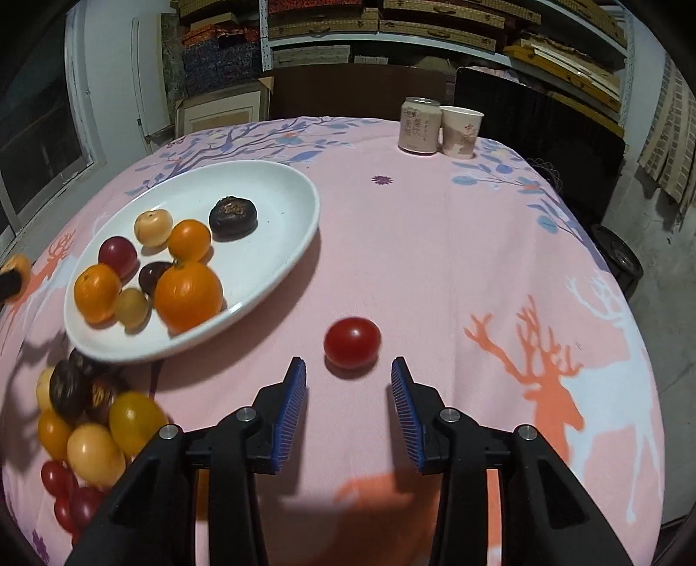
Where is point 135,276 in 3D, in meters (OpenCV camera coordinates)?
(-0.195, -0.018, 0.186)

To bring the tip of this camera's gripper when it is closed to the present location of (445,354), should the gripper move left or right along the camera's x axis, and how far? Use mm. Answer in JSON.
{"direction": "right", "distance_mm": 55}

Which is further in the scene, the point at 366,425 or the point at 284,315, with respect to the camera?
the point at 284,315

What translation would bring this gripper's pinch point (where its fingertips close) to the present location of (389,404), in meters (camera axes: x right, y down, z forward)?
(0.019, 0.019, 0.002)

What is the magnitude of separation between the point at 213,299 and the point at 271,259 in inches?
2.50

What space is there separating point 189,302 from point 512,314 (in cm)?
20.3

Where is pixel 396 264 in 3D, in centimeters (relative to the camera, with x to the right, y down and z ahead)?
(3.5, -2.5, 20.2)

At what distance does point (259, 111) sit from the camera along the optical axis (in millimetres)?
1043

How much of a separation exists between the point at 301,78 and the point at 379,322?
4.412ft

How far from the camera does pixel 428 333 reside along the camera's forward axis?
6.29 inches

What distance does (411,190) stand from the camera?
0.936ft

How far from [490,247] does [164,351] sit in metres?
0.255

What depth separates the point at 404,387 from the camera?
0.316 ft

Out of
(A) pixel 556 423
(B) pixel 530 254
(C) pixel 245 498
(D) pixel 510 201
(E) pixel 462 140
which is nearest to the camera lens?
(C) pixel 245 498

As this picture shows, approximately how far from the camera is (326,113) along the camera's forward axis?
106.4 cm

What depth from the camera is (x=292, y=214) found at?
0.730ft

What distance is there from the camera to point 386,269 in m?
0.199

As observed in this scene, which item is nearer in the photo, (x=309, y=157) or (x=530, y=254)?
(x=530, y=254)

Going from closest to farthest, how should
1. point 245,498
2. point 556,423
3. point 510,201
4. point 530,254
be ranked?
point 245,498
point 556,423
point 530,254
point 510,201

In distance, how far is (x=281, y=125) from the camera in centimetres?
47.7

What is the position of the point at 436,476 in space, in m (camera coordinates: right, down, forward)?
(0.041, 0.085, 0.101)

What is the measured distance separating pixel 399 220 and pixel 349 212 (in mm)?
50

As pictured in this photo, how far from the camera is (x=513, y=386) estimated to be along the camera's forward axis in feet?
0.425

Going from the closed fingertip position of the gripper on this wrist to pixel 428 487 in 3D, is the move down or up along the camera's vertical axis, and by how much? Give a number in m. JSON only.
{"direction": "down", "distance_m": 0.053}

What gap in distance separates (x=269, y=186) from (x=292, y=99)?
3.822 ft

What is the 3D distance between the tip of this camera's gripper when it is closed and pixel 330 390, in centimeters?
2.0

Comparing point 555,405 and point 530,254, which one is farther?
point 530,254
